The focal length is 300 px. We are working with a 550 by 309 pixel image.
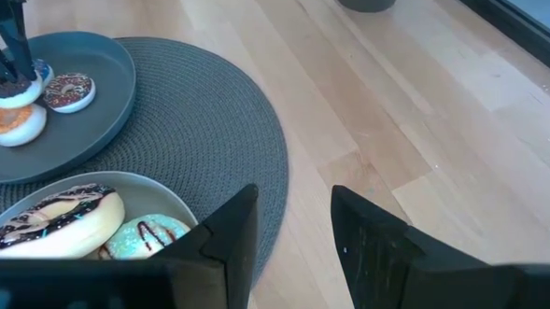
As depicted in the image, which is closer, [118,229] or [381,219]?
[381,219]

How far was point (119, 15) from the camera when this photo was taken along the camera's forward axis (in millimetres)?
405

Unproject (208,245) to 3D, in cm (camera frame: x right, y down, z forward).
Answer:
(-1.4, 2.0, 6.4)

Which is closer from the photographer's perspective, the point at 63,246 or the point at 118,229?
the point at 63,246

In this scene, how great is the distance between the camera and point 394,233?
0.07 metres

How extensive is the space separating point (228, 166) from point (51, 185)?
0.15 meters

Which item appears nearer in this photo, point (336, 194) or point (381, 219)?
point (381, 219)

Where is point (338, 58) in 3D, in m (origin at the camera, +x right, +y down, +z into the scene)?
(0.073, -0.111, 0.350)

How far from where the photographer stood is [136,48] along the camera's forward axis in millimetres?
365

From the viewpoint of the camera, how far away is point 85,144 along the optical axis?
0.947 ft

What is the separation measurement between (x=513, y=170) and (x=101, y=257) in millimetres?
346

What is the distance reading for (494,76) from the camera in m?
0.33

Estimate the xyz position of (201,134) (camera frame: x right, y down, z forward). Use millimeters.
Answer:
(-73, -19, 297)

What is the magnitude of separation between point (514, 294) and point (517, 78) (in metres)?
0.39

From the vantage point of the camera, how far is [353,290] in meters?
0.09

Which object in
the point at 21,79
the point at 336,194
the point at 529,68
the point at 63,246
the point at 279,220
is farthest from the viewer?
the point at 529,68

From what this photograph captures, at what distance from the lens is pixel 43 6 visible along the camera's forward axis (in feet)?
1.39

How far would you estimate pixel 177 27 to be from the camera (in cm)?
38.8

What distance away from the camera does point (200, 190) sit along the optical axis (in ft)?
0.87

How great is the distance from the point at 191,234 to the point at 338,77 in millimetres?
298

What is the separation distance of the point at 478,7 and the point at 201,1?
0.36 meters

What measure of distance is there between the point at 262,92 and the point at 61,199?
205 millimetres

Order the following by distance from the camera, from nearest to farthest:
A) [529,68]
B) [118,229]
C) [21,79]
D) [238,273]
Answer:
[238,273] → [118,229] → [21,79] → [529,68]
